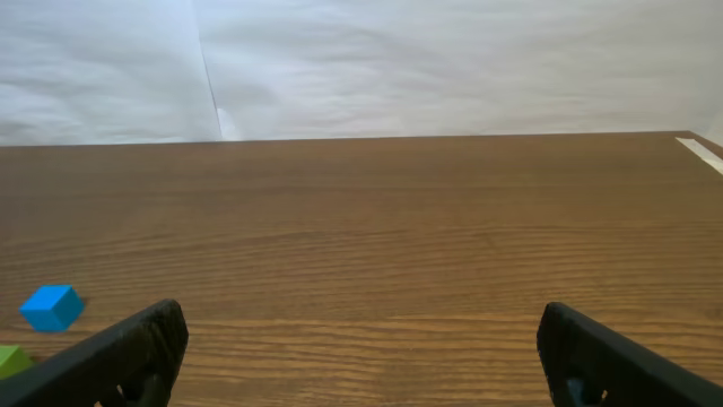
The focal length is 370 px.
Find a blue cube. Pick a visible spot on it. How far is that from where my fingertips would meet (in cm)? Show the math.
Where the fingertips would meet: at (360, 321), depth ≈ 9.9 cm
Blue cube: at (51, 310), depth ≈ 29.6 cm
Forward = object depth − fingertip depth = 29.6 − 9.9 = 19.7 cm
Right of the fingertips ≈ -24.9 cm
Down from the fingertips ≈ 5.2 cm
Straight-line distance = √(forward² + right² + down²) = √(19.7² + (-24.9)² + 5.2²) = 32.2 cm
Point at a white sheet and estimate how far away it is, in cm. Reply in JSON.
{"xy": [104, 80], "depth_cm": 57.5}
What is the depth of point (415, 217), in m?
0.434
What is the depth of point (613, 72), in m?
0.577
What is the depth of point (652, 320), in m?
0.303
